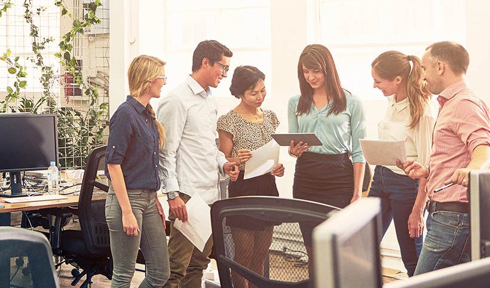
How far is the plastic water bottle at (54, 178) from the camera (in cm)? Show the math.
Edges: (53, 161), (53, 194)
True size ~ 23.1 cm
Size in the image = 194 - 161 = 33 px
Focal length ~ 590 px
Depth = focal length * true size / size in the image = 590 * 23.1 / 33 = 413.0 cm
